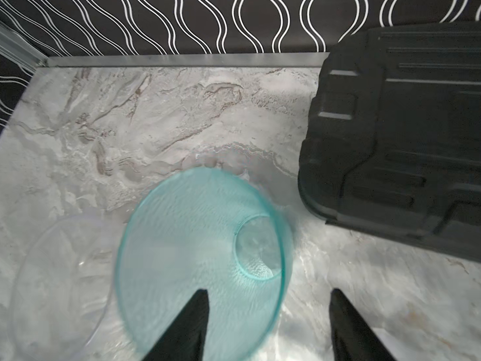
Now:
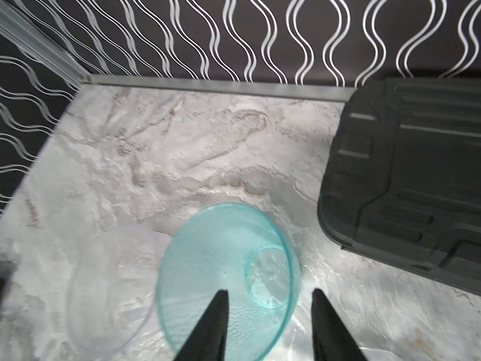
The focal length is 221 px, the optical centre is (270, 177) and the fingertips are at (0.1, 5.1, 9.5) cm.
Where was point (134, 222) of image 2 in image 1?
[101, 214]
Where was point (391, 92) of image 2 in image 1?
[374, 43]
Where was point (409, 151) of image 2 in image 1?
[396, 107]
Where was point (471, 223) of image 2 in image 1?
[469, 182]
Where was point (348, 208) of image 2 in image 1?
[330, 177]
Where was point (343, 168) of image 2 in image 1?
[323, 133]
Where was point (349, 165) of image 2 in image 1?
[329, 129]
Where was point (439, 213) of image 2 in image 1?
[432, 174]
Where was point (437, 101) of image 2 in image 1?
[426, 48]
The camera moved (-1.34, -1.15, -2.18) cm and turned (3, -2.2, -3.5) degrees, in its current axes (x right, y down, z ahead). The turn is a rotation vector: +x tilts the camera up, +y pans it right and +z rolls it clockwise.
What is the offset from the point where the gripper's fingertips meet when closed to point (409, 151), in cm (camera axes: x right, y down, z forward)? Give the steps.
Match in image 1: (396, 107)
Lens distortion: small, but non-square pixels can throw off triangulation
Estimated depth: about 16.3 cm
Right of the camera = (x - centre x) * depth / focal length = (409 - 270) * 16.3 / 221 = 10.3 cm
Down from the camera = (y - centre y) * depth / focal length = (151 - 177) * 16.3 / 221 = -1.9 cm
Offset = (right, down, depth) - fingertips = (10.3, -1.9, 16.3) - (0.1, 5.1, 9.5) = (10.2, -7.0, 6.8) cm
Between the fingers? no
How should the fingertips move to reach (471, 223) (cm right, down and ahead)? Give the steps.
Match in image 1: (469, 182)
Lens distortion: small, but non-square pixels can throw off triangulation
Estimated depth: about 14.0 cm
Right of the camera: about 12.8 cm
Down from the camera: about 2.7 cm
Offset = (right, down, depth) - fingertips = (12.8, 2.7, 14.0) - (0.1, 5.1, 9.5) = (12.7, -2.4, 4.5) cm
Between the fingers? no
